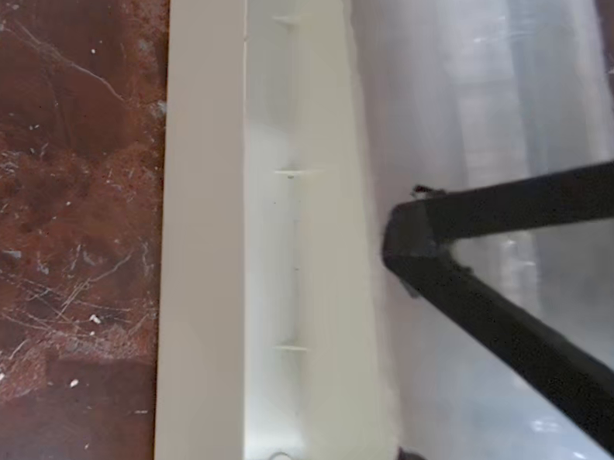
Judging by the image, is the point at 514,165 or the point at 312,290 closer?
the point at 514,165

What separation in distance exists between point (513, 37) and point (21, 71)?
176 mm

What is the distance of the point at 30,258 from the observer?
0.194 m

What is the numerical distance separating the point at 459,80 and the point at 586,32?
0.033 meters

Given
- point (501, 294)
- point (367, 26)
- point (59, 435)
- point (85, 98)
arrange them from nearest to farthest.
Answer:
point (501, 294), point (367, 26), point (59, 435), point (85, 98)

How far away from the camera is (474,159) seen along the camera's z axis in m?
0.146

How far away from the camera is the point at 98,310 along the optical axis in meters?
0.213

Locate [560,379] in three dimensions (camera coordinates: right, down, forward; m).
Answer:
(0.044, 0.026, 0.121)

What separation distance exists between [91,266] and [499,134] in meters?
0.156

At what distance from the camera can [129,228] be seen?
0.747ft

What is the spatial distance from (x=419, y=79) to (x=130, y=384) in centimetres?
16.1

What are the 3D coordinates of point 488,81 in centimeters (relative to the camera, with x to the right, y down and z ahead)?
(4.1, -3.5, 14.6)

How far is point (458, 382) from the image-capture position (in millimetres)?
147

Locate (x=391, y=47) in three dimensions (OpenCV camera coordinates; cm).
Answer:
(2.1, -4.6, 15.1)

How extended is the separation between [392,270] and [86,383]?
0.448ft

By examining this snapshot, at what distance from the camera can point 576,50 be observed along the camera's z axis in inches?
6.00

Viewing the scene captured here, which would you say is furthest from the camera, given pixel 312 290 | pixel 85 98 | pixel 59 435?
pixel 312 290

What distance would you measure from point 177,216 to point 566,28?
0.146m

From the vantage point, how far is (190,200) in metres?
0.222

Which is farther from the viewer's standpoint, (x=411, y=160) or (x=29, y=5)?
(x=29, y=5)

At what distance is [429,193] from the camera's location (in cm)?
14.7

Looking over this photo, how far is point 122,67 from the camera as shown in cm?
23.3

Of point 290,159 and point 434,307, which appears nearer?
point 434,307
